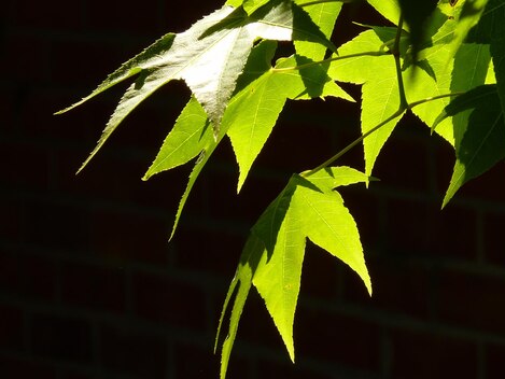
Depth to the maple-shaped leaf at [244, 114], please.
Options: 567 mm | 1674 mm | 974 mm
974 mm
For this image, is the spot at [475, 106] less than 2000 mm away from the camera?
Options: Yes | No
Yes
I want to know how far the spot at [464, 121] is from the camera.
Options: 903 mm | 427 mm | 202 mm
903 mm
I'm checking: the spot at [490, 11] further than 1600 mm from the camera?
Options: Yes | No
No
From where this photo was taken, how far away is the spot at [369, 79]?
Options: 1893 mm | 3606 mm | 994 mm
994 mm
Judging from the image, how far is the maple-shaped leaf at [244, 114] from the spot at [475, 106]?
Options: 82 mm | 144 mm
144 mm
